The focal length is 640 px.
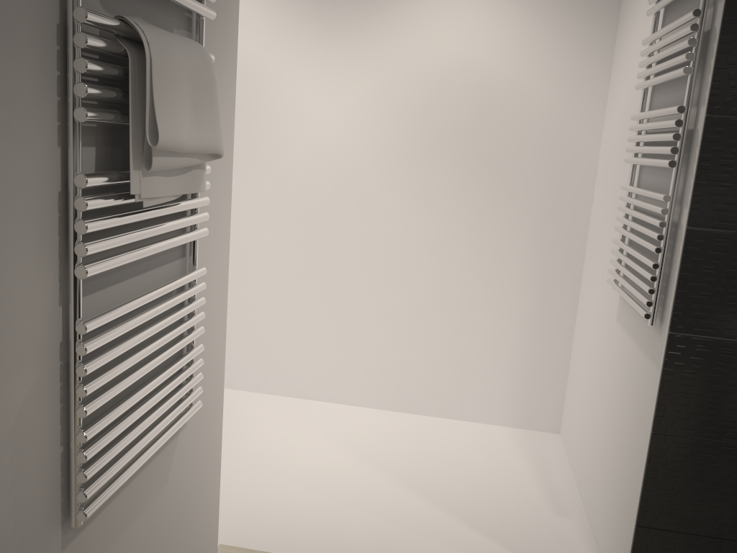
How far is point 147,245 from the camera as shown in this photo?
1.16 m

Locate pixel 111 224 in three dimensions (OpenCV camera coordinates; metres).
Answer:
(-0.41, -0.05, 1.02)

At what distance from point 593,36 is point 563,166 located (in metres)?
0.55

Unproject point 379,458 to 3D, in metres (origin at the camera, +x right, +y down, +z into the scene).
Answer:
(0.05, 0.84, 2.63)

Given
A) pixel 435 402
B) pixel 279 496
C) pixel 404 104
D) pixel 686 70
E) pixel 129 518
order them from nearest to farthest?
pixel 129 518 < pixel 686 70 < pixel 279 496 < pixel 404 104 < pixel 435 402

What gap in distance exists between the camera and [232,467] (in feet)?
8.09

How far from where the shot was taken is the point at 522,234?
2.86 metres

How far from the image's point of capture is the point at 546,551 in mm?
2100

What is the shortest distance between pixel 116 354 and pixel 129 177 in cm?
30

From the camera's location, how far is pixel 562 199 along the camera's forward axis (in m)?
2.81

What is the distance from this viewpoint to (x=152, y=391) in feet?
4.38

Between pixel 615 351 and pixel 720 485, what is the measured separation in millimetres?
544

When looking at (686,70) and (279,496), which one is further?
(279,496)

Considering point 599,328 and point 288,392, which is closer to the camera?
point 599,328

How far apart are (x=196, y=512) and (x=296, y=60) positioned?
1.97 m

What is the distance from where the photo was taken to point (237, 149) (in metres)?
2.99

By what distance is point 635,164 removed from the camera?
6.86 ft

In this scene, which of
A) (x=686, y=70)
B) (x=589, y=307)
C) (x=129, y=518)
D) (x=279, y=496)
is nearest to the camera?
(x=129, y=518)

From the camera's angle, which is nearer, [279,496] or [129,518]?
[129,518]

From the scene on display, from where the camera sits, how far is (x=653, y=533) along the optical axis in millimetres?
1769

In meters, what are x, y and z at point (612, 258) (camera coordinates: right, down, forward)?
(0.83, 0.01, 2.17)

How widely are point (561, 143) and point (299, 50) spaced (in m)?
1.23

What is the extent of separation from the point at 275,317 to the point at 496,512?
137 centimetres
